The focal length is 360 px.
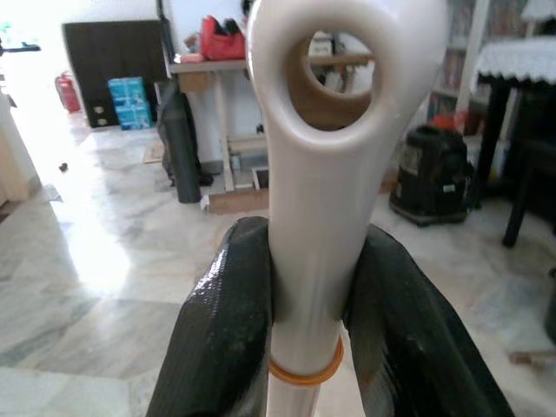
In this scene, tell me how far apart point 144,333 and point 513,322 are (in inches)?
42.92

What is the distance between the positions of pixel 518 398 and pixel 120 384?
38.72 inches

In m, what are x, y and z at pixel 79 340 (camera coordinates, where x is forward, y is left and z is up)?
(1.039, 0.597, -0.395)

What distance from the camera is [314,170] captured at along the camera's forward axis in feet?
0.198

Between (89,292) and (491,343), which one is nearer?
(491,343)

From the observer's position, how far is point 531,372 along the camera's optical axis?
2.937ft

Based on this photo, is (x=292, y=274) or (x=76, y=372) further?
(x=76, y=372)

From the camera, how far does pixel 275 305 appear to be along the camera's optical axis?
0.280 feet

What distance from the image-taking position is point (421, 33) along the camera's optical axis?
5.9cm

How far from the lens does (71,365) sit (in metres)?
0.968

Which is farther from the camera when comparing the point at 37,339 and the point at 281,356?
the point at 37,339

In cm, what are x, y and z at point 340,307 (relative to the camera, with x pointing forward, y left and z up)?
(8.5, -1.4, -2.4)

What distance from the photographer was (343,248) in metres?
0.071

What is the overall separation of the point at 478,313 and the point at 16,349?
4.483 feet

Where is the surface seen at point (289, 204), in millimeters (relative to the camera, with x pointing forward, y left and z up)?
(66, -1, 0)

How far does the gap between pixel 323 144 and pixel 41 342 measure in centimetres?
128.0

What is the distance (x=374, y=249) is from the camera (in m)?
0.079

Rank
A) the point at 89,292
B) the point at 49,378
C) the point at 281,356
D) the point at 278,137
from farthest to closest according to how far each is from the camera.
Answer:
the point at 89,292, the point at 49,378, the point at 281,356, the point at 278,137

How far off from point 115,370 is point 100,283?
41.5 centimetres

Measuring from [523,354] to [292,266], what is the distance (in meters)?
1.121

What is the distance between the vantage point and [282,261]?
0.075m

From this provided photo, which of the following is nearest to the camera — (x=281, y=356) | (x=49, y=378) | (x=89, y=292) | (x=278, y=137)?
(x=278, y=137)

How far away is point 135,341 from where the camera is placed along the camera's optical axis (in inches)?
40.48
